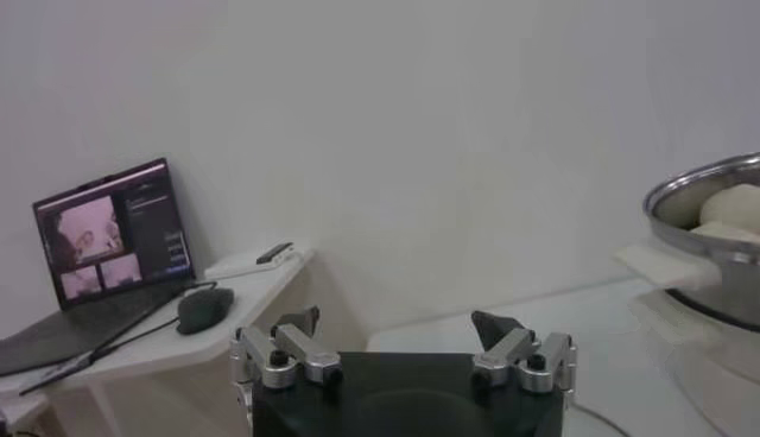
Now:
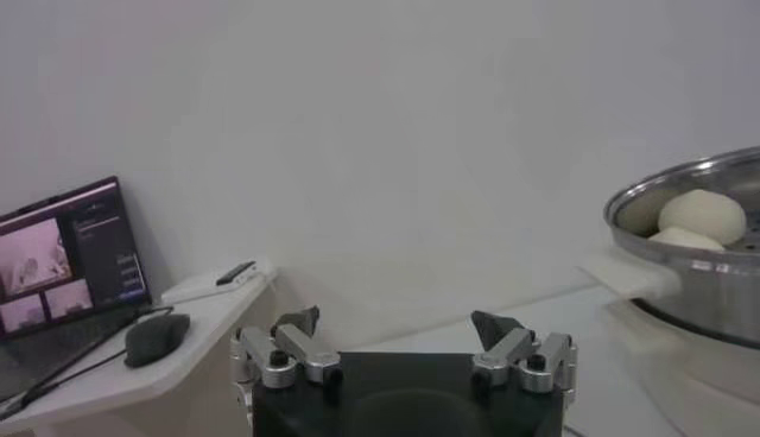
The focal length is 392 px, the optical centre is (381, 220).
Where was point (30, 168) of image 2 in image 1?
[88, 148]
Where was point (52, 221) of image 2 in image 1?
[107, 198]
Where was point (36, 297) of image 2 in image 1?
[92, 268]
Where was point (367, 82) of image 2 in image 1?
[406, 70]
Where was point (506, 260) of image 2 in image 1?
[538, 250]
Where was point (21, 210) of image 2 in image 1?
[80, 188]
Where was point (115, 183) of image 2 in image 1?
[164, 164]
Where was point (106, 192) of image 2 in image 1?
[155, 173]
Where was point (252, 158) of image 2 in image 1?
[292, 143]
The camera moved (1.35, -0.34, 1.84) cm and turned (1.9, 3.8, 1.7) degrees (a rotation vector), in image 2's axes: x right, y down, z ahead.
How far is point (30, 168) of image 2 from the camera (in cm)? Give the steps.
Match in image 1: (88, 148)
Lens distortion: small
Corrected for the turn = (88, 148) rotated by (-1.9, -3.8, -1.7) degrees = (45, 167)
Shift in x = 45 − 30 = 15 px
Pixels from centre = 45 − 381 = -336 px
Depth = (focal length × move right − pixels from centre × move ahead) ÷ shift = (392 × 1.35 − (-336) × 1.84) ÷ 15 = (529.2 − (-618.24)) ÷ 15 = 1147.44 ÷ 15 = 76.5 cm
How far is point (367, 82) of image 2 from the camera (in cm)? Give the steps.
Match in image 1: (406, 70)
Lens distortion: small
Corrected for the turn = (406, 70) rotated by (-1.9, -3.8, -1.7) degrees = (376, 85)
Shift in x = 376 − 367 = 9 px, too small to triangulate
Estimated depth ≈ 65.8 cm
